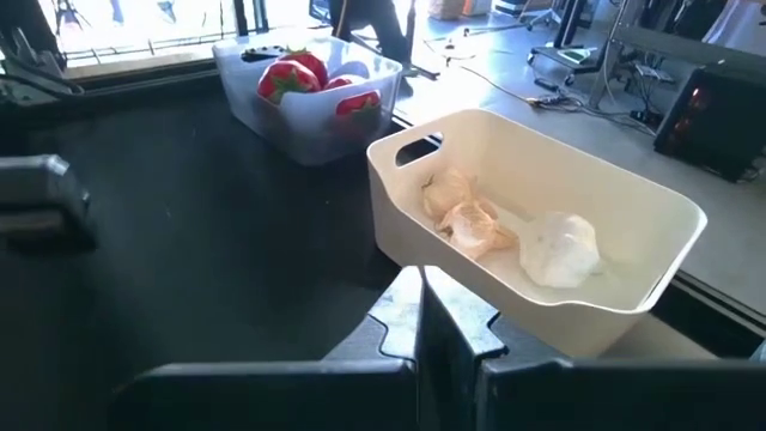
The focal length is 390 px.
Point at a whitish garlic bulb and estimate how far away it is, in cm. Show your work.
Position in the image: (559, 249)
Edge pixels: (521, 249), (597, 249)
Apparent size = 597 - 521 = 76 px
Physical size ≈ 5.4 cm
Distance = focal length * physical size / apparent size = 390 * 5.4 / 76 = 27.7 cm
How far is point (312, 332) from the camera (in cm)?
24.9
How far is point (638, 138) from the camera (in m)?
2.45
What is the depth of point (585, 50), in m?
3.41
